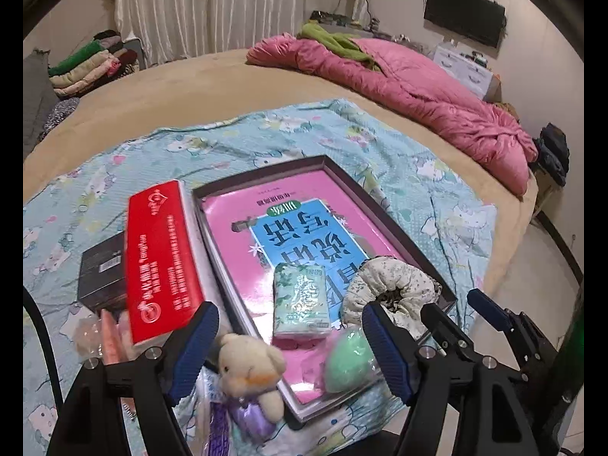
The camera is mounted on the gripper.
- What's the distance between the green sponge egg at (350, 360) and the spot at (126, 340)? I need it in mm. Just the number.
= 211
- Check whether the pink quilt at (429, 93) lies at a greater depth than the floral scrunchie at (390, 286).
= yep
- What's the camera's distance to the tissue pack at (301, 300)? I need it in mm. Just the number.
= 214
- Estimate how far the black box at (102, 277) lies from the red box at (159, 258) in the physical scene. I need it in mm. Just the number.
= 87
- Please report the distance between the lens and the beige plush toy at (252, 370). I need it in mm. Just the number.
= 139
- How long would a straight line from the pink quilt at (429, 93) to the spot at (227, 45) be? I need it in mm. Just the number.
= 2517
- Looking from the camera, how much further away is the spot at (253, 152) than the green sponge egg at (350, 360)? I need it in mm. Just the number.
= 249
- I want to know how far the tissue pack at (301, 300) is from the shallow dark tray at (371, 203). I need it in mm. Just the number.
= 185
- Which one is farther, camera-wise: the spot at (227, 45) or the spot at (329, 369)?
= spot at (227, 45)
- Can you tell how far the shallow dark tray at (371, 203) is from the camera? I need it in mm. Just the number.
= 331
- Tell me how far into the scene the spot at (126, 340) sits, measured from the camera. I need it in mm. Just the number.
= 160
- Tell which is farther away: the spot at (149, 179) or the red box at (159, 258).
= spot at (149, 179)
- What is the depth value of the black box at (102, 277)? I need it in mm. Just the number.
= 172
